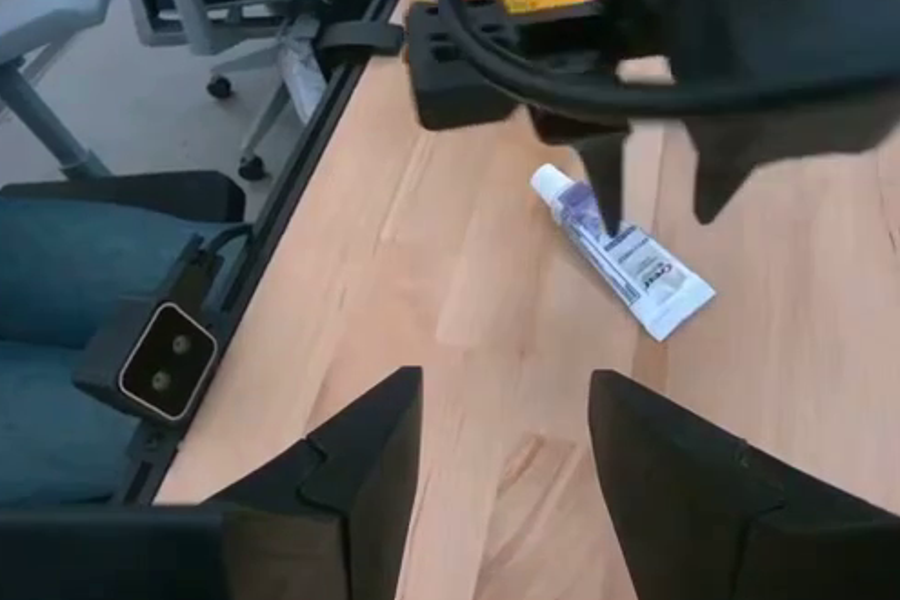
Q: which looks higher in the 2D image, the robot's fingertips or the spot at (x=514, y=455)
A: The robot's fingertips are higher in the 2D image.
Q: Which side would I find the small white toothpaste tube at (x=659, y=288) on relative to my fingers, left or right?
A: For the small white toothpaste tube at (x=659, y=288), it's right.
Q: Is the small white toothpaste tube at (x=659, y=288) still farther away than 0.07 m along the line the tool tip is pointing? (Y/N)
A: Y
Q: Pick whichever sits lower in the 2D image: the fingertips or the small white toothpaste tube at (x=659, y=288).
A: The fingertips are lower in the 2D image.
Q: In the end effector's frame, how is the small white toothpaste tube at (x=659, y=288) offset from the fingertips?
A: The fingertips will meet the small white toothpaste tube at (x=659, y=288) after a gripper-frame move of 0.077 m right, 0.037 m down and 0.152 m forward.
